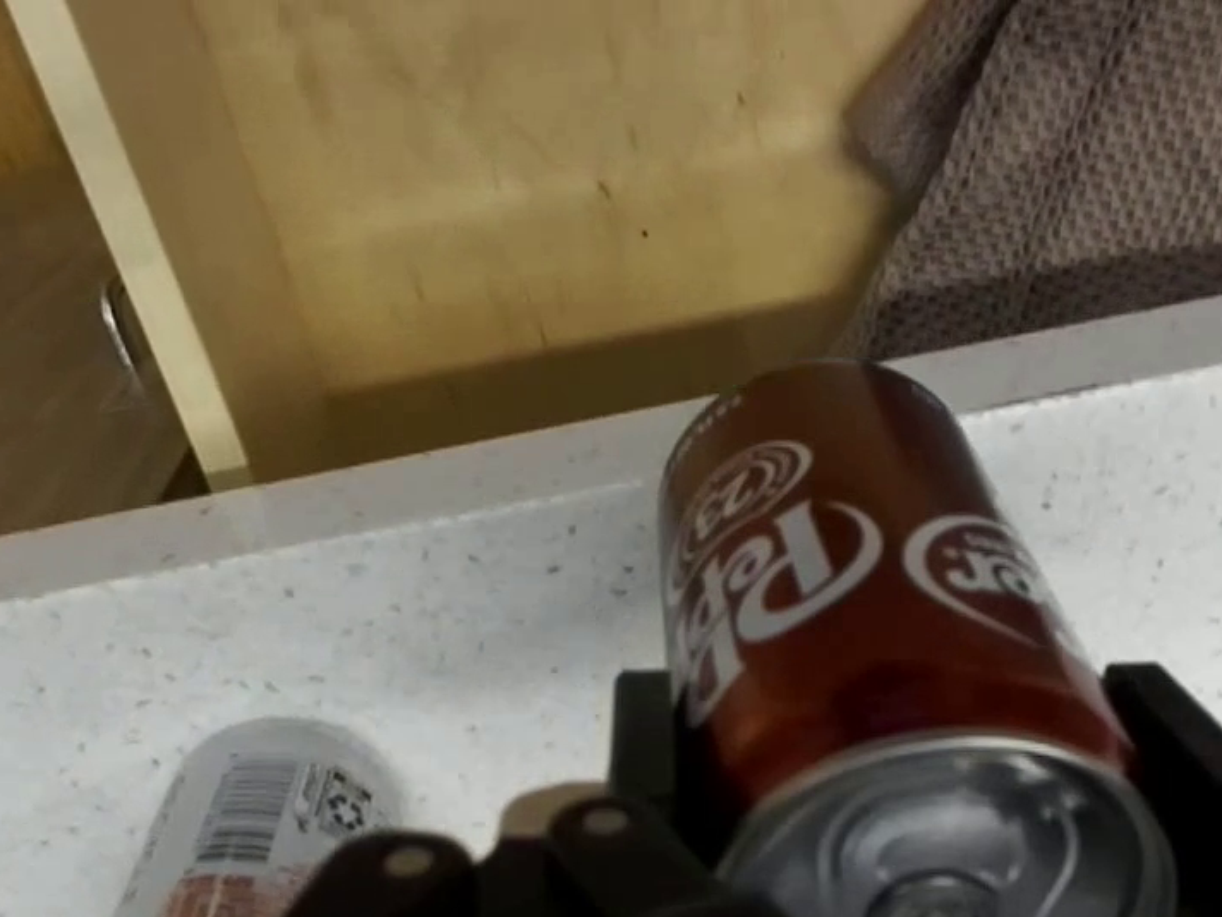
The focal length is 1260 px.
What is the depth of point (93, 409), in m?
0.45
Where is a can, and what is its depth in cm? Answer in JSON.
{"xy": [905, 749], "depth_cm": 13.0}
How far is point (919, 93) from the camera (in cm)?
36.0
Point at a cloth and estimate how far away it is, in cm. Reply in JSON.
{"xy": [1119, 139], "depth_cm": 34.1}
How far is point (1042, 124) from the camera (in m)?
0.34
